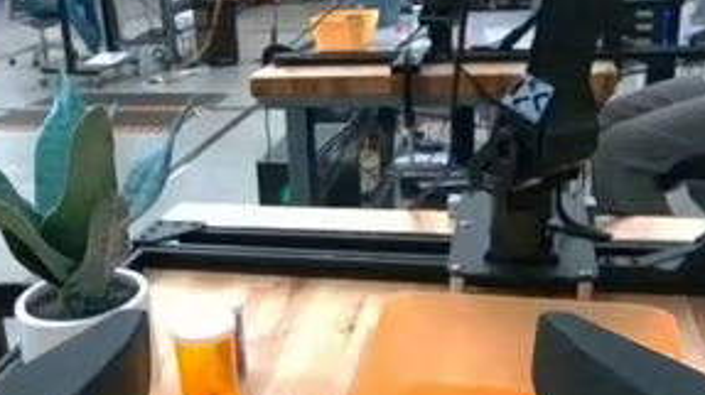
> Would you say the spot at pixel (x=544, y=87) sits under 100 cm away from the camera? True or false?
True
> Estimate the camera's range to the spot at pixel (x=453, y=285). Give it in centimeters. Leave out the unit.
74.1
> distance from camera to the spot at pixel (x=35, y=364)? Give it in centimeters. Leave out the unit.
8.2
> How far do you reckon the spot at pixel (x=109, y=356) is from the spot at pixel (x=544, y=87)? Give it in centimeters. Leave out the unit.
62.5
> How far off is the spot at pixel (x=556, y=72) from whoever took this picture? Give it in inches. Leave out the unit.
26.0
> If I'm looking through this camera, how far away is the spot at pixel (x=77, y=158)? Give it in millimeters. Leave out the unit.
501
